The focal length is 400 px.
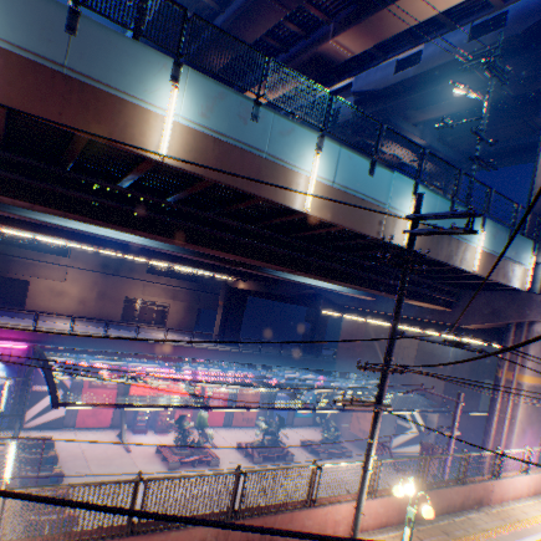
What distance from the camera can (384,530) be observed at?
12.4 meters

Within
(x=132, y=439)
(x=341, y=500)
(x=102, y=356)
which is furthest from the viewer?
(x=132, y=439)

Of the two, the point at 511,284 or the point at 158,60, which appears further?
the point at 511,284

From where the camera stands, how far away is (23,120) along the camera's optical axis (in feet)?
30.4

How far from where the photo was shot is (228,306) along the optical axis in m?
46.4

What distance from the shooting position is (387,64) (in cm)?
3239

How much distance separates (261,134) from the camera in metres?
11.8

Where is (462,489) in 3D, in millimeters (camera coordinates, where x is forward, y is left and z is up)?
(15093, -6988, -8126)

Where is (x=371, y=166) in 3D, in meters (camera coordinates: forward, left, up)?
(14.56, -3.42, 3.60)

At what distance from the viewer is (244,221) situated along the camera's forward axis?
15719 millimetres

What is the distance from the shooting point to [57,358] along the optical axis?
20876 mm

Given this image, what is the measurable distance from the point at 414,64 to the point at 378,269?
20688mm

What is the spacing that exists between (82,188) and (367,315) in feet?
77.3

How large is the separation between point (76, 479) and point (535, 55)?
36.2m

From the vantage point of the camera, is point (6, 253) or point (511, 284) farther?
point (6, 253)

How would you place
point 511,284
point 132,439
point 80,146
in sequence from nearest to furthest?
point 80,146
point 511,284
point 132,439

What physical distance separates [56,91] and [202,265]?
24638 mm

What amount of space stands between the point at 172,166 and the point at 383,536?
1245 centimetres

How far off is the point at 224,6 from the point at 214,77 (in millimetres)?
8526

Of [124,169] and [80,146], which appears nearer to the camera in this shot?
[80,146]

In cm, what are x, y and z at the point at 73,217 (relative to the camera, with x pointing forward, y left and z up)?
(1269, 655, 176)

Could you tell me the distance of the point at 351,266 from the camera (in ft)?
63.5

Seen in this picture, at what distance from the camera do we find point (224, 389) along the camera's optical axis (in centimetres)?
3552
